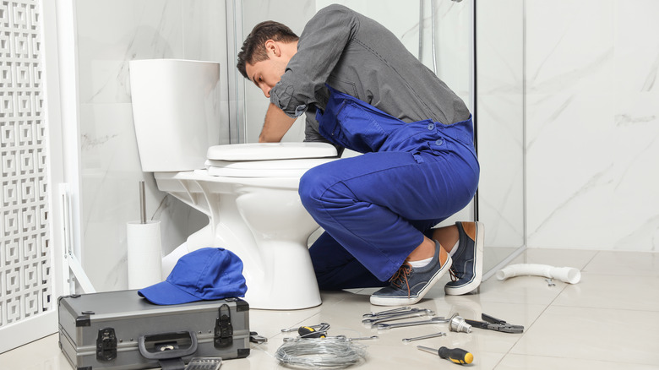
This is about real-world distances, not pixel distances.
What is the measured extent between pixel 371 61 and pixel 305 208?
444mm

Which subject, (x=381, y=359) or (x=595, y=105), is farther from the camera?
(x=595, y=105)

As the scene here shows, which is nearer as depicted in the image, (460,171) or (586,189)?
(460,171)

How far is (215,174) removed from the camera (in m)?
2.02

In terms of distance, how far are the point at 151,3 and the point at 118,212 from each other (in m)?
0.65

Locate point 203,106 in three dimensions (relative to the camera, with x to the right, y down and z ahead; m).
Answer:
(-0.39, -0.24, 2.22)

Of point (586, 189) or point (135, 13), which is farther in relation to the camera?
point (586, 189)

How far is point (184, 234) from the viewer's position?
242cm

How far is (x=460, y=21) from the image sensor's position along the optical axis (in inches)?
84.7

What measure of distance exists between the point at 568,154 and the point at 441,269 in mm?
1061

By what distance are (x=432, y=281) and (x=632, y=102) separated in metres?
1.22

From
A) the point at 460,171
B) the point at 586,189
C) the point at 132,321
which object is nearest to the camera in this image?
the point at 132,321

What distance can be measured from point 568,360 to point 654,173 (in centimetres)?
144

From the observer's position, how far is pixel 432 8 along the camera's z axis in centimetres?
217

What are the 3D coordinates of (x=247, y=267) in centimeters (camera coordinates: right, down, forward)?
(-24, 24, 207)

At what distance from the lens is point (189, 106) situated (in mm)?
2170

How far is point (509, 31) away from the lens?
2.57 m

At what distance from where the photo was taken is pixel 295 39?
2.12 meters

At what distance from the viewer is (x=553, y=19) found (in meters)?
2.74

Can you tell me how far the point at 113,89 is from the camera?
2.06 metres

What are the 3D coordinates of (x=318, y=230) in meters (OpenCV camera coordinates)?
(-0.04, 0.16, 2.58)

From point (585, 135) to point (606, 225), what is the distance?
0.35m

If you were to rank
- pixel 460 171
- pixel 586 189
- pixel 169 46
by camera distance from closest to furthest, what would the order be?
1. pixel 460 171
2. pixel 169 46
3. pixel 586 189
